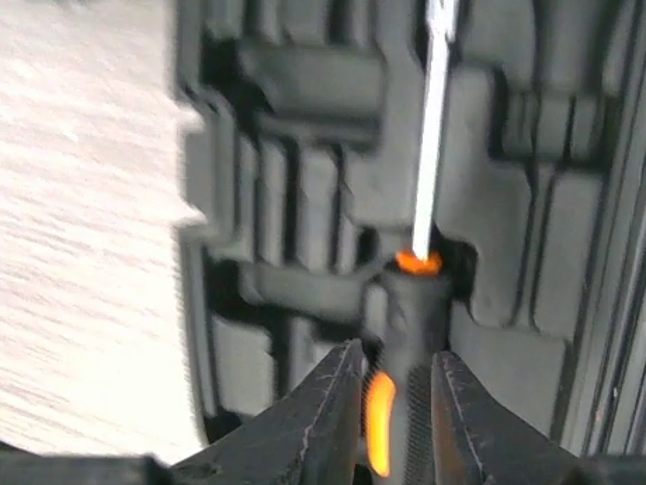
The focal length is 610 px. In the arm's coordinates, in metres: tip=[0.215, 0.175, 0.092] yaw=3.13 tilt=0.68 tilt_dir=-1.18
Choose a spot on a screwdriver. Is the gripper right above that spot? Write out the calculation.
Screwdriver: pixel (417, 286)
Spot straight below the gripper: (445, 304)
Gap right in the image ~ -0.008 m
Gap up in the image ~ 0.007 m
Image right, in the arm's axes = (cos(yaw), sin(yaw)) = (cos(3.13), sin(3.13)) = (-1.000, 0.012)
Image up, in the arm's axes = (-sin(yaw), cos(yaw)) = (-0.012, -1.000)
Move = gap right * image right + gap up * image up = -0.008 * (-1.000, 0.012) + 0.007 * (-0.012, -1.000) = (0.008, -0.007) m
Goal = tip + move = (0.215, 0.175) + (0.008, -0.007) = (0.223, 0.168) m
Distance to move = sqrt(0.008**2 + (-0.007)**2) = 0.011 m
Lined up (within 0.02 m)? 0.011 < 0.02, so yes
